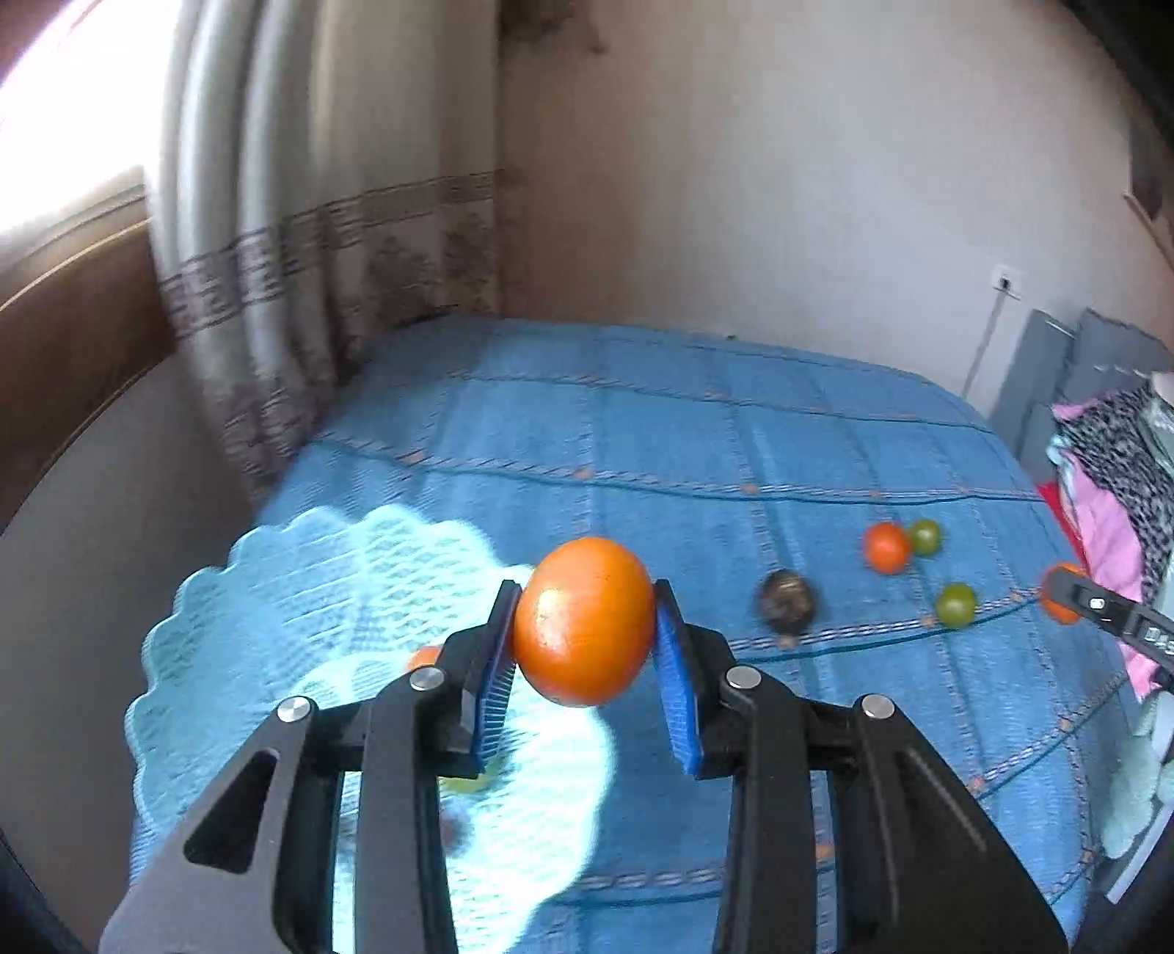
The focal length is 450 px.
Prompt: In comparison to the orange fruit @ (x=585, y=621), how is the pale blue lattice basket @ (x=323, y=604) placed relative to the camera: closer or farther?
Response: farther

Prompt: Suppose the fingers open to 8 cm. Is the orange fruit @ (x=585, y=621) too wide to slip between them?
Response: no

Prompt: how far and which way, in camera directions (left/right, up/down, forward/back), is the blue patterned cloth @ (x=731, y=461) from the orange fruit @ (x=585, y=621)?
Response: 12.0 cm right, then 4.6 cm up, then 25.6 cm forward

